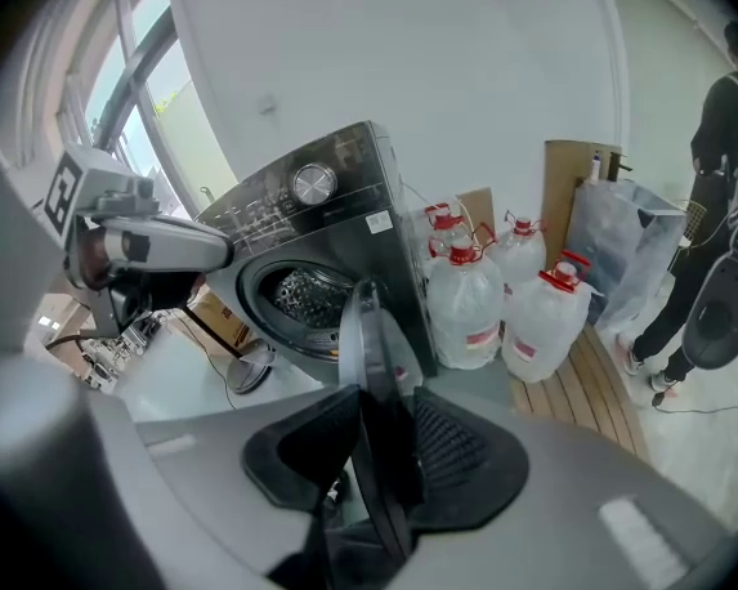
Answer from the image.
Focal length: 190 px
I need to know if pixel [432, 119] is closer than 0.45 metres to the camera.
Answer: no
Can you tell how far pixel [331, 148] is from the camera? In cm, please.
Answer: 25 centimetres
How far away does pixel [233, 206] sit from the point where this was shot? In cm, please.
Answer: 32 centimetres
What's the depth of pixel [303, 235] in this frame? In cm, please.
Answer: 35 centimetres
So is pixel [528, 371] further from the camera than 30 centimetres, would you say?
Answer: yes
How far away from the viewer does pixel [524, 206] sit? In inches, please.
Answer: 33 inches
